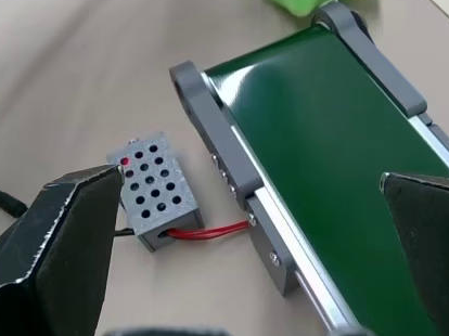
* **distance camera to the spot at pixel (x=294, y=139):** 222 mm.
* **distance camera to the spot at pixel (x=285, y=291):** 234 mm.
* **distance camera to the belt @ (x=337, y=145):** 219 mm.
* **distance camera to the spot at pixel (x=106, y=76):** 330 mm.
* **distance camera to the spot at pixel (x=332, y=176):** 211 mm.
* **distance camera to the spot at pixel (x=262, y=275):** 252 mm.
